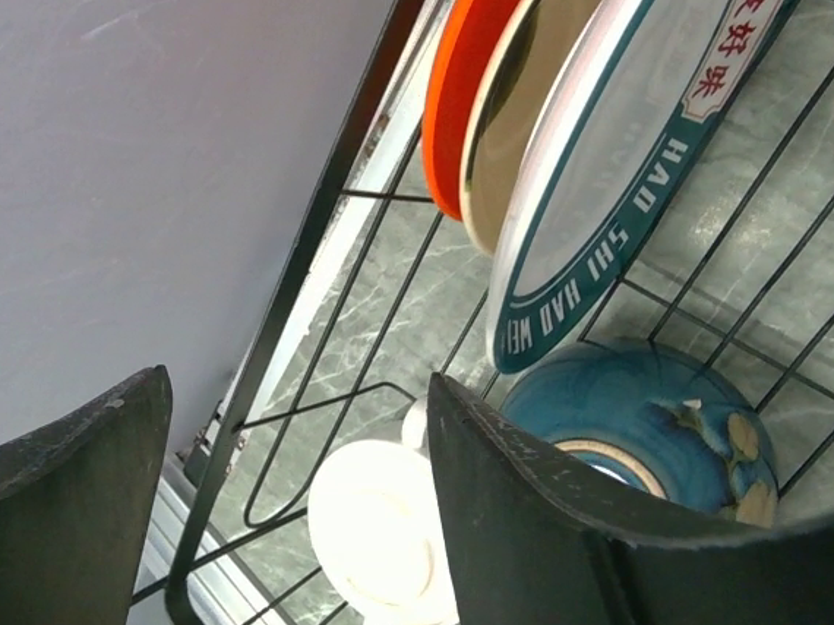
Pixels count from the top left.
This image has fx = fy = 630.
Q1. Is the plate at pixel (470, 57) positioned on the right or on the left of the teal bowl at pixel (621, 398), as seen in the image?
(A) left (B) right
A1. (A)

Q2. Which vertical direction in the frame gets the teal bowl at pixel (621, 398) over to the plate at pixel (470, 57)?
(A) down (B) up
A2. (B)

